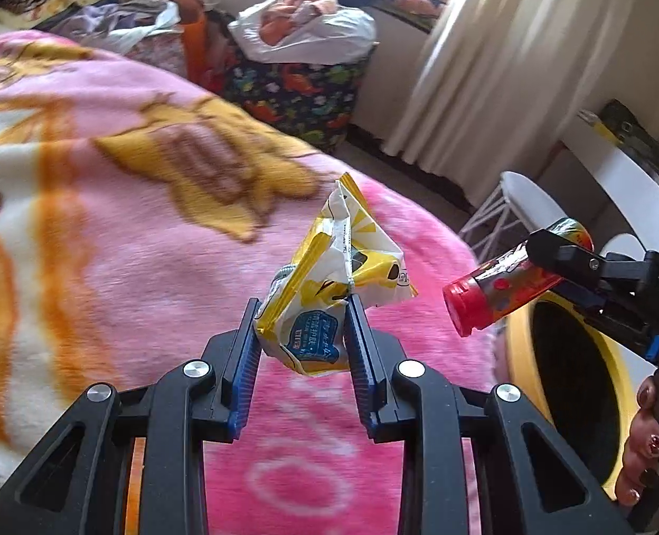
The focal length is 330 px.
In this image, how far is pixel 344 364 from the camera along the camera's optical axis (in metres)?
0.112

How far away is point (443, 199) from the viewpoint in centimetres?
145.8

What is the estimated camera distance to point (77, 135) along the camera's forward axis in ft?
0.643

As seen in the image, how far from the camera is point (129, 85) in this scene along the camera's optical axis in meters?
0.268

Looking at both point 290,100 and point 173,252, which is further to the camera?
point 290,100

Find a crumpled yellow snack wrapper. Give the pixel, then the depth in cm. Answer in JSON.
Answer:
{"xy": [342, 260], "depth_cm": 11.2}

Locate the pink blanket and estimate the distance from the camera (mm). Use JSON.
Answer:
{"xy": [115, 223], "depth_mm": 172}

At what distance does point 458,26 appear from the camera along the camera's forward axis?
2.822 feet

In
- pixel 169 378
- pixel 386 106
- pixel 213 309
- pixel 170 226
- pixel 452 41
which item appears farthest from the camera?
pixel 386 106

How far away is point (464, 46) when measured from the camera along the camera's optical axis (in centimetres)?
91.9

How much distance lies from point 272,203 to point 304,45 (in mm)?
837

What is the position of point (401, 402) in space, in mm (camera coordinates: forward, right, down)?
(73, 18, 33)

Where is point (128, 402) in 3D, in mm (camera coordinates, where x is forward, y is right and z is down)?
(65, -49, 36)

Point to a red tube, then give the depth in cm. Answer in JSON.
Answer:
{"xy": [485, 297], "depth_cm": 16.0}

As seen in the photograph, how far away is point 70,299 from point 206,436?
0.123 m

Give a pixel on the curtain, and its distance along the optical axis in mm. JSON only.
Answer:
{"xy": [474, 55], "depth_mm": 931}

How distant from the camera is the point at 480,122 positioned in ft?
3.747

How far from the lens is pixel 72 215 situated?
6.07 inches

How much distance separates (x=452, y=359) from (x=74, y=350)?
0.776ft

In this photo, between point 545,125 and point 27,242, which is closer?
point 27,242

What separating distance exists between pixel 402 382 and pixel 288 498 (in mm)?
97
